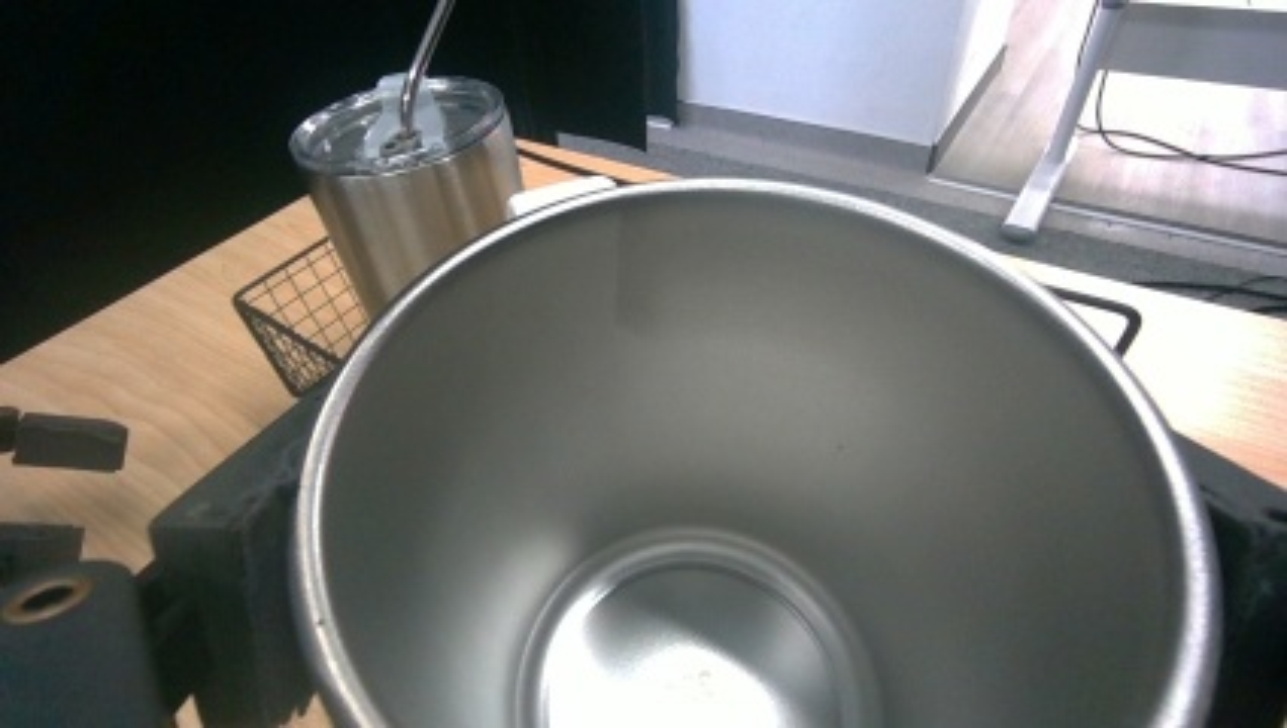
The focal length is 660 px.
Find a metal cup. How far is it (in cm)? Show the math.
Position in the image: (408, 204)
Opposite edges: (326, 222), (510, 135)
Apparent span = √((510 − 326)² + (222 − 135)²) = 204 px
Physical span ≈ 8.1 cm
Distance = focal length × physical span / apparent span = 660 × 8.1 / 204 = 26.2 cm
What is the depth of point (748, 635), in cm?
10.5
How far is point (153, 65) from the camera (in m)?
0.767
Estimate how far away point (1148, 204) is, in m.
1.618
